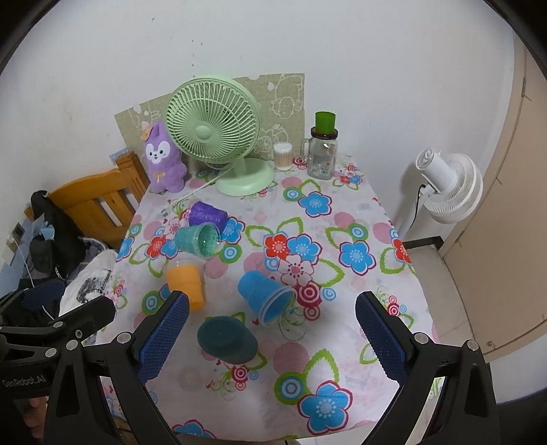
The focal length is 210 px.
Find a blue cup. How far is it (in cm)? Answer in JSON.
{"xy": [265, 295], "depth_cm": 29.9}
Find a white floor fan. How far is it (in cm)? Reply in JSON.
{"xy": [447, 175], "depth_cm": 50.8}
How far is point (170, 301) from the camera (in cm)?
9.5
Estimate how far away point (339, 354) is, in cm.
28.8
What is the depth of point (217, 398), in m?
0.25
